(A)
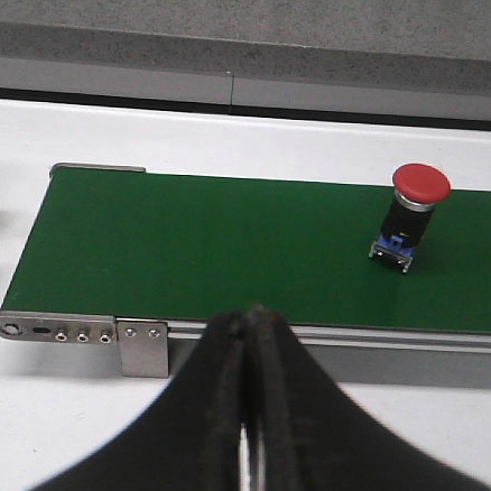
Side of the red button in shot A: right.
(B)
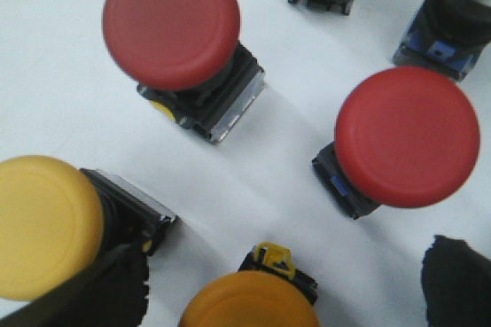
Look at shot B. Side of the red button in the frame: right.
